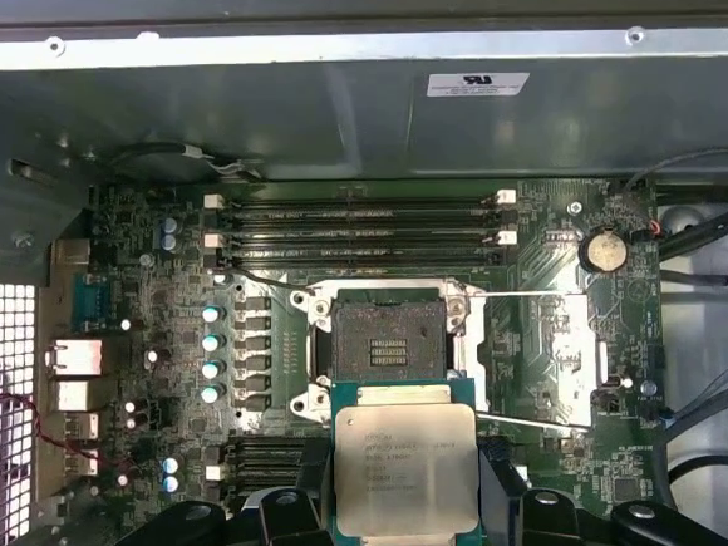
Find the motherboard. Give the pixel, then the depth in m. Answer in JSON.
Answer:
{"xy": [165, 316], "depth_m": 0.266}

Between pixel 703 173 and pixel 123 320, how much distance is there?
0.317m

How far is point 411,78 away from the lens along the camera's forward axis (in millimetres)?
151

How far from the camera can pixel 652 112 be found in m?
0.175

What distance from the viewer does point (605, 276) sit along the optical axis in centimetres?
25.8

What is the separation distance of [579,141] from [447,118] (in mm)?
64

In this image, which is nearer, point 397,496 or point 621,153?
point 397,496

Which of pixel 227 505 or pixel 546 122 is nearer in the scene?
pixel 546 122

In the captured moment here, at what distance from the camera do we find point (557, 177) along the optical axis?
263mm

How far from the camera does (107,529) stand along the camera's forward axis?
25.5cm

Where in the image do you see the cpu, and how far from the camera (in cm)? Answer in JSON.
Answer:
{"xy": [404, 476], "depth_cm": 14.9}

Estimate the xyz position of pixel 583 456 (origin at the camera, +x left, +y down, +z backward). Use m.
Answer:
(-0.113, 0.094, -0.253)

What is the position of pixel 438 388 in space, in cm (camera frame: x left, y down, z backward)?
(-2.4, 3.7, -15.9)

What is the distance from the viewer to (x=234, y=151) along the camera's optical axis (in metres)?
0.231

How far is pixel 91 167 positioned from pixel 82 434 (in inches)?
5.18

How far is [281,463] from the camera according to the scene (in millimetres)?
255

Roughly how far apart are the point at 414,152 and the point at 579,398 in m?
0.130

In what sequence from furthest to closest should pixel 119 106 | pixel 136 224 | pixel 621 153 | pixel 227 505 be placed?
pixel 136 224, pixel 227 505, pixel 621 153, pixel 119 106

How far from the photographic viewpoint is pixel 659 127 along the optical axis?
7.50 inches
